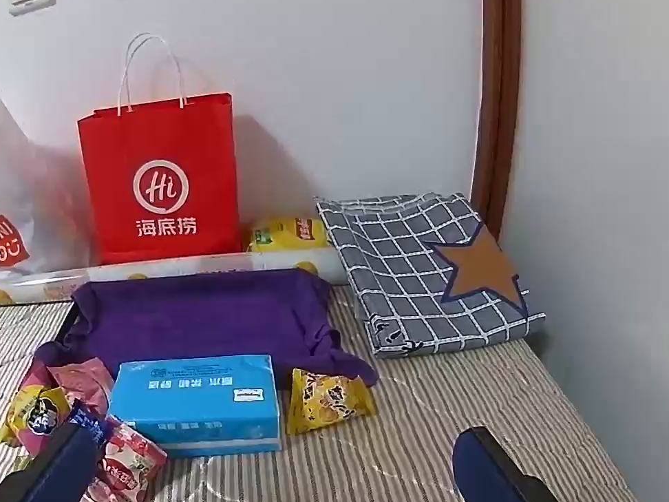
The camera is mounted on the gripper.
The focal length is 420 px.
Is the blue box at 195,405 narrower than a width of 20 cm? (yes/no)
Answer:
Yes
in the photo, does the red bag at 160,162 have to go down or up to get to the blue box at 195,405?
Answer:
down
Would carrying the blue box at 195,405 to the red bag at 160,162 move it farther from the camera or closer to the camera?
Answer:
farther
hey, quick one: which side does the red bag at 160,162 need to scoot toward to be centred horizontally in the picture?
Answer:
right
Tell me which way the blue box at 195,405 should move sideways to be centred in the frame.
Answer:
right
